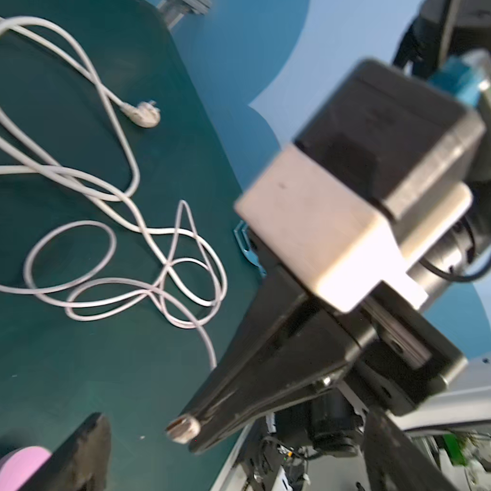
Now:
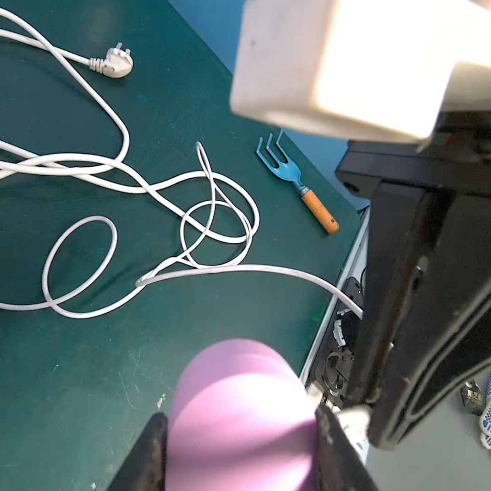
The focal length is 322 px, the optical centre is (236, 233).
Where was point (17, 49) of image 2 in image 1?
[67, 70]
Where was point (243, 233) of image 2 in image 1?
[212, 298]
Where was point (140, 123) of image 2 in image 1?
[149, 171]
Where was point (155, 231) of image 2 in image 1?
[137, 270]
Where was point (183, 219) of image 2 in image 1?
[165, 267]
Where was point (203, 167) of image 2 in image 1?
[192, 228]
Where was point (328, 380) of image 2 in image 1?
[257, 464]
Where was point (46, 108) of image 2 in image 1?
[75, 127]
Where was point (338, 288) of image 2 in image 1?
hidden
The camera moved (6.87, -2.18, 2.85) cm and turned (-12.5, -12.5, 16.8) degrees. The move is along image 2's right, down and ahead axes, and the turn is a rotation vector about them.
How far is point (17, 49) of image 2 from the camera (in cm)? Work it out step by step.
Same point in image 1: (67, 70)
Lens distortion: small, but non-square pixels can throw off triangulation
Depth by eye ~ 37.7 cm
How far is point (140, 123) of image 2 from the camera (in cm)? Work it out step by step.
Same point in image 1: (149, 171)
Lens distortion: small, but non-square pixels can throw off triangulation
Depth by eye ~ 43.2 cm
